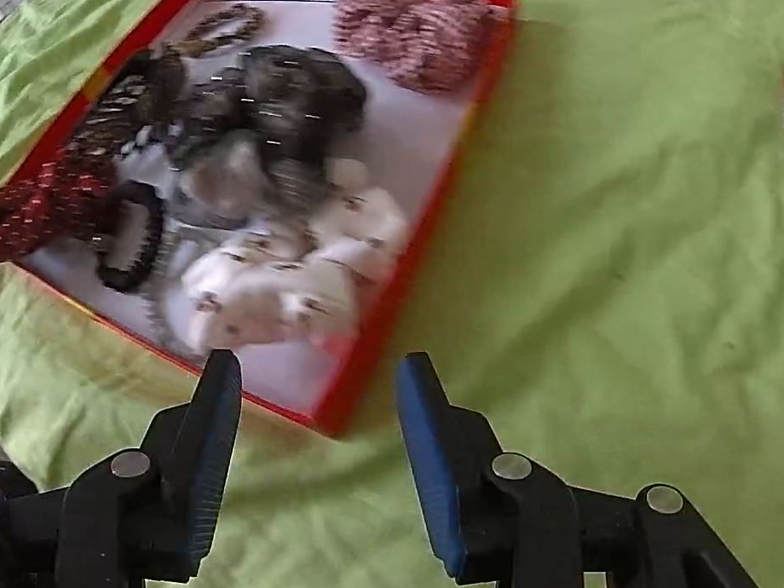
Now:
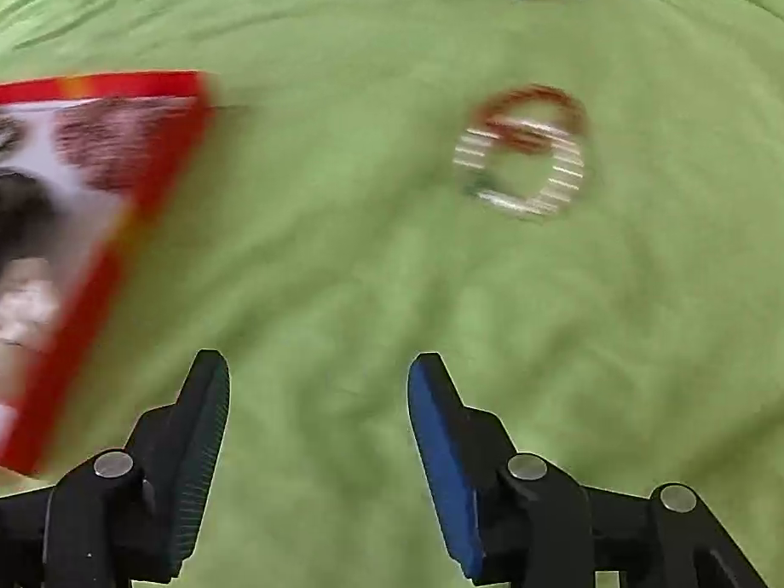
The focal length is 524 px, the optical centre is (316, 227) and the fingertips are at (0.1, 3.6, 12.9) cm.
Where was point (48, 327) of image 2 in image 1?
[388, 247]
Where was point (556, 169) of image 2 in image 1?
out of view
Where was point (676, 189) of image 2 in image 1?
out of view
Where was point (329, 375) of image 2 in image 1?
[713, 325]
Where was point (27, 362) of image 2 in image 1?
[357, 291]
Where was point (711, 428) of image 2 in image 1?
out of view
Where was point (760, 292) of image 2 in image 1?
out of view
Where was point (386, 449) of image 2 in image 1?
[763, 406]
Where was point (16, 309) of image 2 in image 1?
[337, 221]
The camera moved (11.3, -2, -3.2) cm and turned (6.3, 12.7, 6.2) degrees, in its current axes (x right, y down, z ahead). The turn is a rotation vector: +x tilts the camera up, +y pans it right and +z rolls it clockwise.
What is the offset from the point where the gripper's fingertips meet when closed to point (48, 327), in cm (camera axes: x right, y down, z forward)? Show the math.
Same point in image 1: (388, 247)
Lens distortion: too large to triangulate
Depth ~ 21.7 cm
Right of the camera ~ -12.4 cm
Down from the camera ~ 4.6 cm
Offset = (right, down, depth) - fingertips = (-12.4, 4.6, 21.7) - (0.1, 3.6, 12.9) = (-12.5, 1.0, 8.8) cm
Between the fingers? no
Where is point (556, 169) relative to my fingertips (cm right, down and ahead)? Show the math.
Same point in image 1: out of view, so can't triangulate
Depth ~ 25.7 cm
Right of the camera ~ 12.8 cm
Down from the camera ~ -3.1 cm
Offset = (right, down, depth) - fingertips = (12.8, -3.1, 25.7) - (0.1, 3.6, 12.9) = (12.7, -6.7, 12.8) cm
Between the fingers? no
